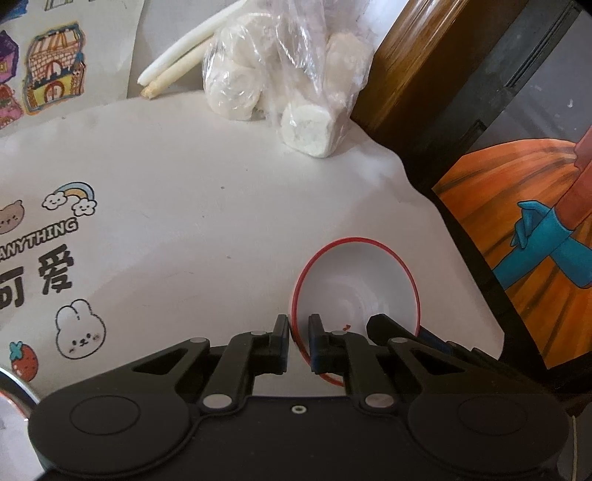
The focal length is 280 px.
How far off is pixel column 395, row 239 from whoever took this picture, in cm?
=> 30.0 cm
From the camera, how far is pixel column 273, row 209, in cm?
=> 25.4 cm
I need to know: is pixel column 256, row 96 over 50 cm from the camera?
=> no
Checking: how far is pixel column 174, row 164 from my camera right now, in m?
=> 0.237 m
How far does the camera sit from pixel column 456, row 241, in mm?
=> 579 mm
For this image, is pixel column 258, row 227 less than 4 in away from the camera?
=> no
